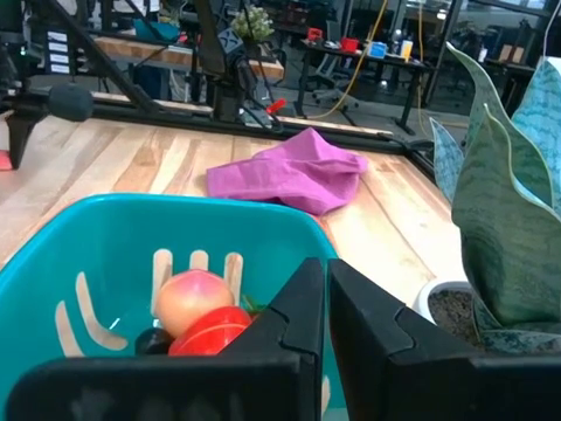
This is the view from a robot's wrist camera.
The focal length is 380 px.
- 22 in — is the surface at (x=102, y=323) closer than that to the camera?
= Yes
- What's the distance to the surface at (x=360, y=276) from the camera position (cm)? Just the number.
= 9.0
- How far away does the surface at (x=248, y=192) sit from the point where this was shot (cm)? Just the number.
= 47.6
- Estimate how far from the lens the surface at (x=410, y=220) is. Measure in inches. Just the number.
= 20.3
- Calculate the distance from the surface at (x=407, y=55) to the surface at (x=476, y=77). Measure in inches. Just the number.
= 158.0
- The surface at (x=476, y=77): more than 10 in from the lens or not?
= No
